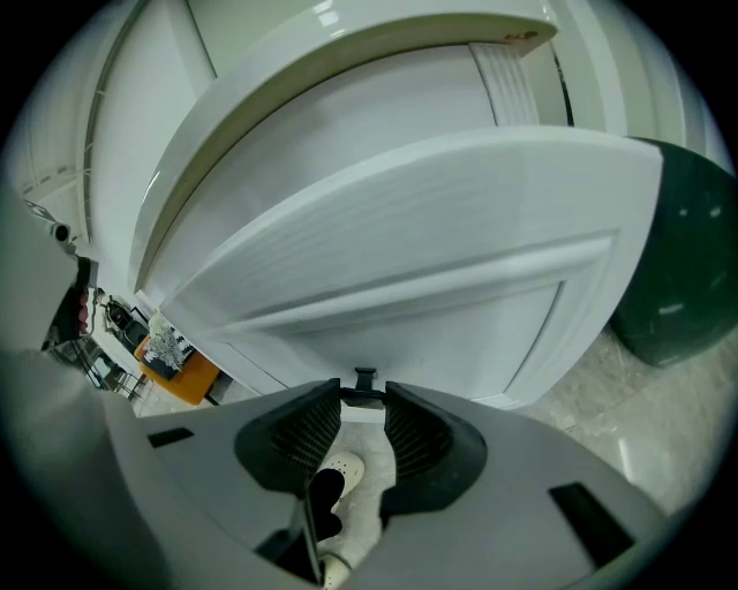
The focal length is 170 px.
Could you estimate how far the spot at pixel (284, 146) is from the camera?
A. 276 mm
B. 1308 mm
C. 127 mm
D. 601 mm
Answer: C. 127 mm
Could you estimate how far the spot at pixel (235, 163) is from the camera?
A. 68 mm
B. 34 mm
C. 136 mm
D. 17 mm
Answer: C. 136 mm
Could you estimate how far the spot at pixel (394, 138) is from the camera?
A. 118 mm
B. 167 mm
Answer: A. 118 mm
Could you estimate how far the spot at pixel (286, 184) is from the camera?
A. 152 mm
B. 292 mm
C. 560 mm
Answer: A. 152 mm
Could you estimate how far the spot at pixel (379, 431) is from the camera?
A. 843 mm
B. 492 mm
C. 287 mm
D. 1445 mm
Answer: B. 492 mm
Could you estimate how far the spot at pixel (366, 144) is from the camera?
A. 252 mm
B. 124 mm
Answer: B. 124 mm
